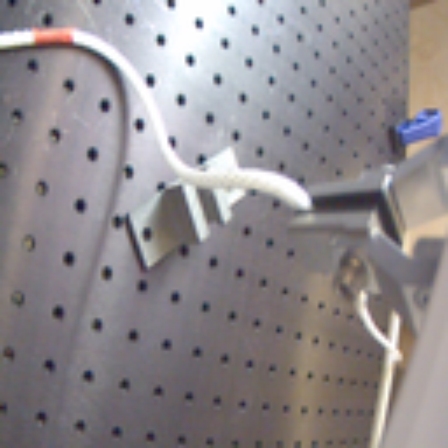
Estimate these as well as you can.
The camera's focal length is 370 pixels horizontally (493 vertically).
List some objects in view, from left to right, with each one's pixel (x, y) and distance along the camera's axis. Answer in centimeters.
1. gray metal clip: [180, 215], 22.8 cm
2. blue plastic clip: [428, 124], 40.4 cm

